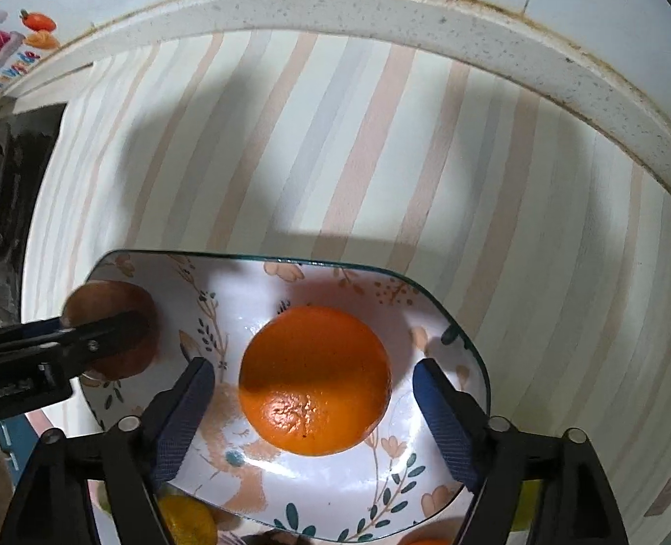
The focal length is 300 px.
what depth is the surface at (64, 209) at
20.9 centimeters.
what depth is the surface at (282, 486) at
14.8 centimeters.
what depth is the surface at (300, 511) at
13.7 centimeters.
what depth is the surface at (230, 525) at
16.9 centimeters.
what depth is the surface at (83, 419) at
20.5 centimeters.
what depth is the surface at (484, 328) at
14.0 centimeters.
